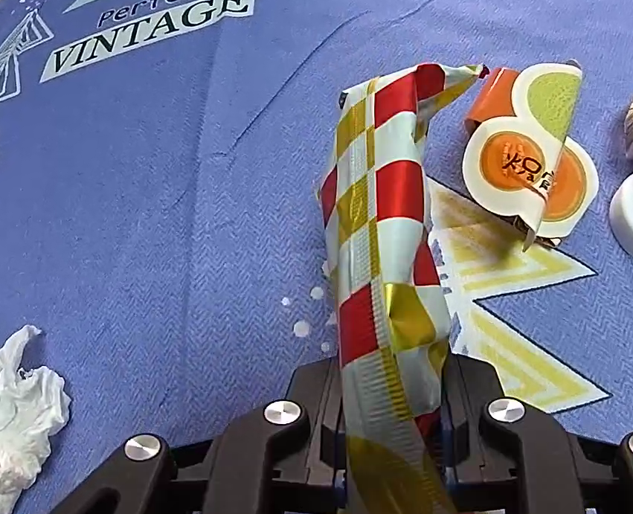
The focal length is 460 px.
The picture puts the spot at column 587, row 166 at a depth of 16 centimetres.
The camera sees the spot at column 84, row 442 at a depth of 16 centimetres.
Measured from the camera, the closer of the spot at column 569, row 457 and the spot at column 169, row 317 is the spot at column 569, row 457.
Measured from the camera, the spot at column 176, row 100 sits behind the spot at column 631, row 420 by 10 centimetres.
